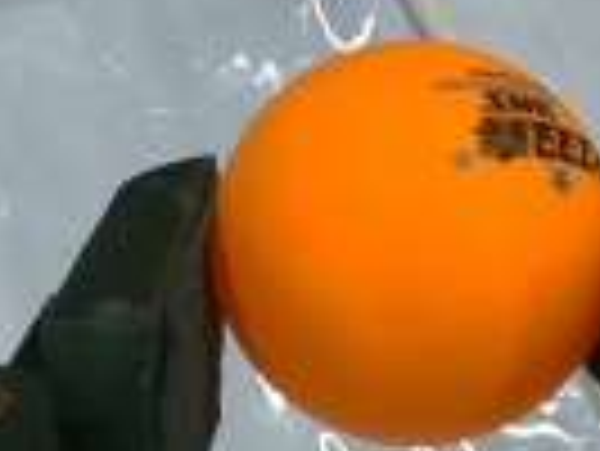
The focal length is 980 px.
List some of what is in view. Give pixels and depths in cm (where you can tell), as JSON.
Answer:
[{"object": "clear plastic bag", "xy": [51, 24]}, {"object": "orange ball", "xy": [412, 241], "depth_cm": 6.9}]

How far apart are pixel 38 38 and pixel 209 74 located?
0.059 m

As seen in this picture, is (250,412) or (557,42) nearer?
(250,412)

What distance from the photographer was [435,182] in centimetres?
6.9

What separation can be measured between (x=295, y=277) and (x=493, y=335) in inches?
0.59

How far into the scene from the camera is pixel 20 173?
1.039 ft

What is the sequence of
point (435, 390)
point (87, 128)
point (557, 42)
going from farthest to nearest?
1. point (557, 42)
2. point (87, 128)
3. point (435, 390)

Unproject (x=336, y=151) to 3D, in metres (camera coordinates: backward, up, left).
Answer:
(-0.074, 0.006, -0.003)

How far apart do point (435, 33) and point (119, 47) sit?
11.4 cm

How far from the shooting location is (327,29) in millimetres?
356

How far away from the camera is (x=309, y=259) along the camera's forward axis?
7.2 cm

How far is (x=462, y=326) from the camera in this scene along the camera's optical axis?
70mm

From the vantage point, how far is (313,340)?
0.074 m

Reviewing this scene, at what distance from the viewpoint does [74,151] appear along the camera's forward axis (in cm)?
32.3

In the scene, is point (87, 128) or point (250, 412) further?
point (87, 128)

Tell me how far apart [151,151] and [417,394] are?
263mm

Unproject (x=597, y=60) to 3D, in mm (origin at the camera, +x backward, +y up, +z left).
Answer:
(-373, 64, -115)

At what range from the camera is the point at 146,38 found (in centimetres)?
34.2
